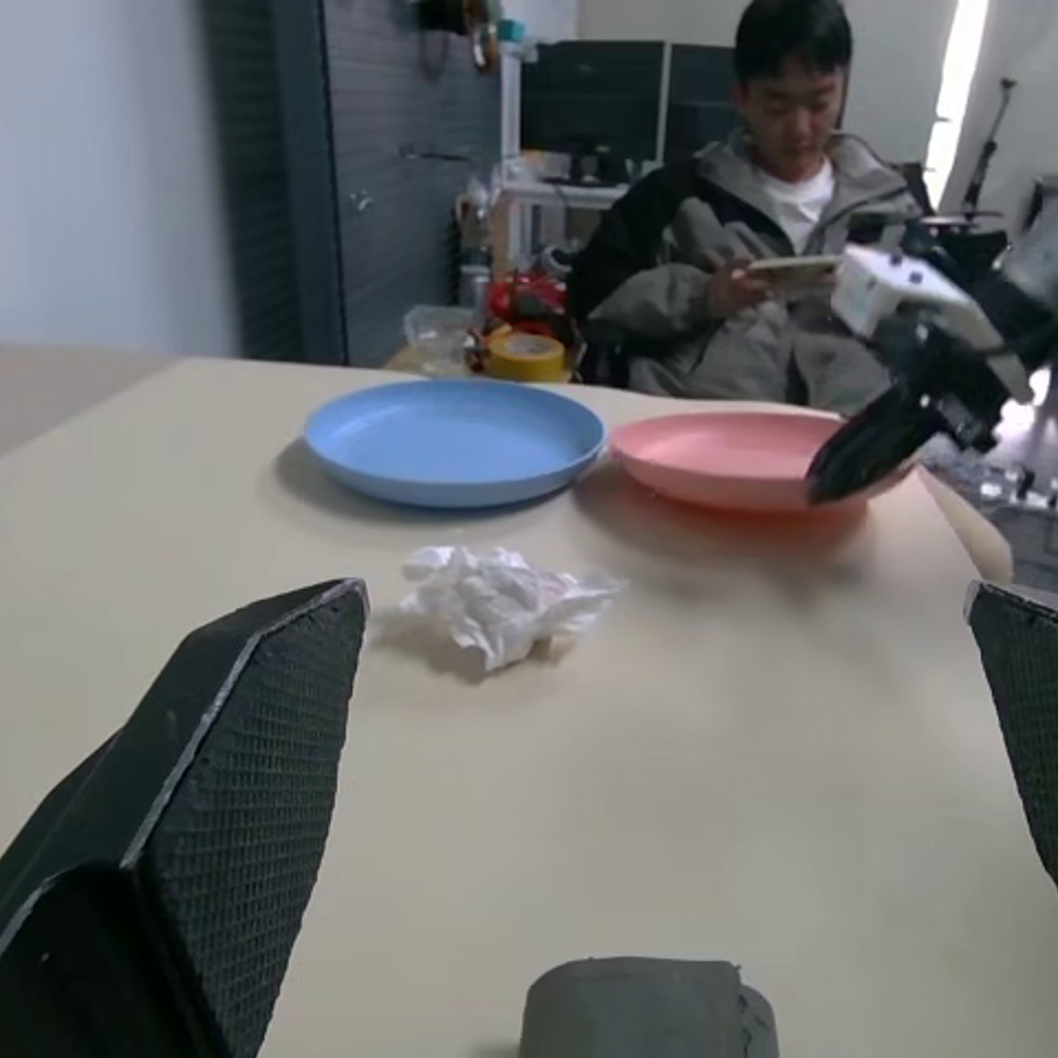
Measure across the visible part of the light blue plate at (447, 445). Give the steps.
Real size ≈ 18.7 cm
Opposite edges: (309, 445), (600, 445)
Size in pixels = 600 - 309 = 291 px
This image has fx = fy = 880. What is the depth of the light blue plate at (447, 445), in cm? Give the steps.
Depth = focal length × real size / size in pixels = 880 × 18.7 / 291 = 56.5 cm
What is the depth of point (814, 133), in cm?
112.4
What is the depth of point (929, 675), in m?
0.370
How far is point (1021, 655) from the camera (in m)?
0.093
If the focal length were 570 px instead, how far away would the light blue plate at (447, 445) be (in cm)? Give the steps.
Depth = focal length × real size / size in pixels = 570 × 18.7 / 291 = 36.6 cm
